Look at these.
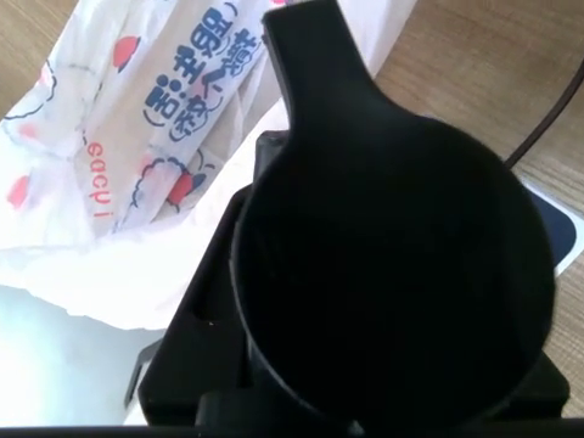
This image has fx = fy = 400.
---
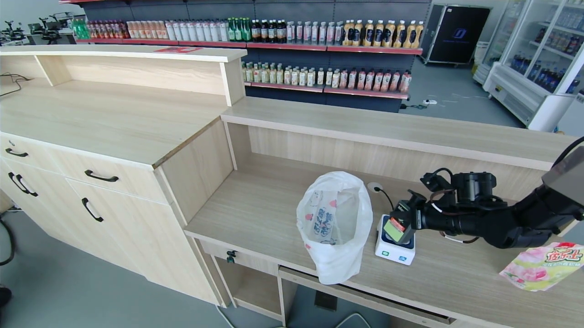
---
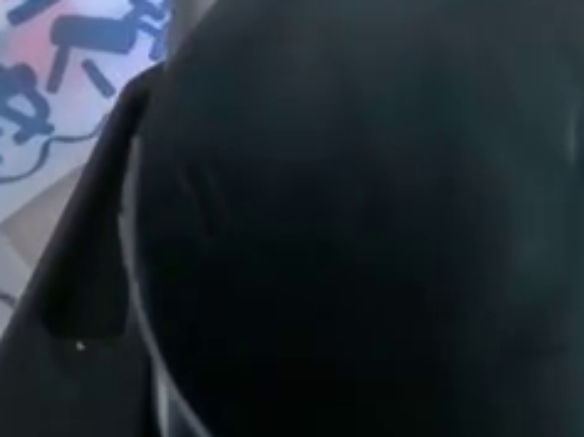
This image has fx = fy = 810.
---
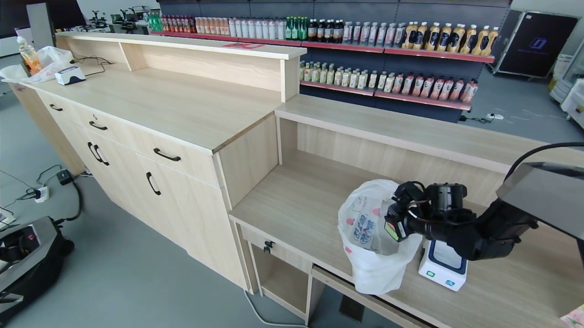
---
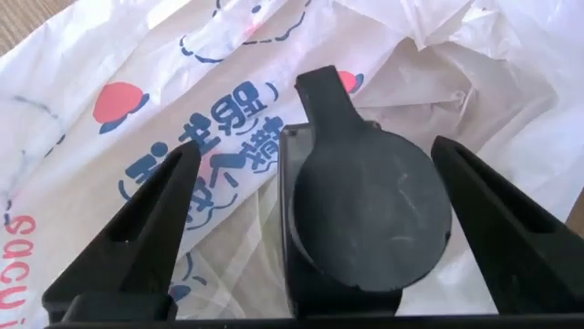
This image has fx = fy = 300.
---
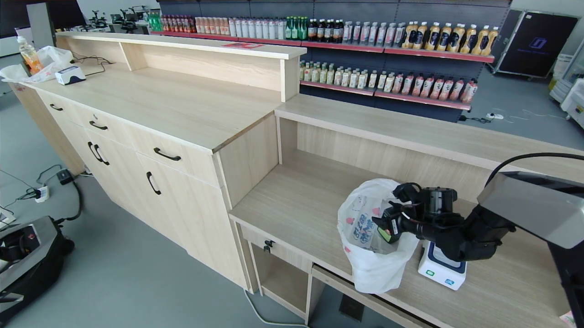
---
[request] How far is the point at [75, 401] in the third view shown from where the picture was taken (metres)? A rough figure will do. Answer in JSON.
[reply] {"estimate_m": 0.07}
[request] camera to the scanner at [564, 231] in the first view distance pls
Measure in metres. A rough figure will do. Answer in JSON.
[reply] {"estimate_m": 0.16}
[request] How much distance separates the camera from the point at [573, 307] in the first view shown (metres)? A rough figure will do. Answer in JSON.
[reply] {"estimate_m": 0.20}
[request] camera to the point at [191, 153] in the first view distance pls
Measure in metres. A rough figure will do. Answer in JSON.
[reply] {"estimate_m": 0.31}
